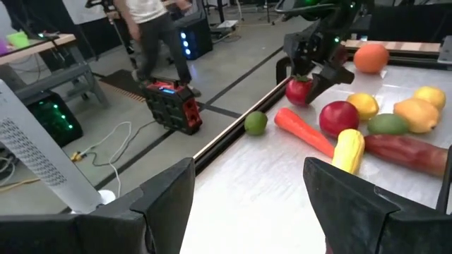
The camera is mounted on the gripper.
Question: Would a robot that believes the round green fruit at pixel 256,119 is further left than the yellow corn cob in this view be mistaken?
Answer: No

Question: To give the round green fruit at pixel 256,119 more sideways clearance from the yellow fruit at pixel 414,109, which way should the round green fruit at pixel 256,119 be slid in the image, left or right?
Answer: Left

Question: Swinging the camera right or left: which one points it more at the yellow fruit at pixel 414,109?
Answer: Right

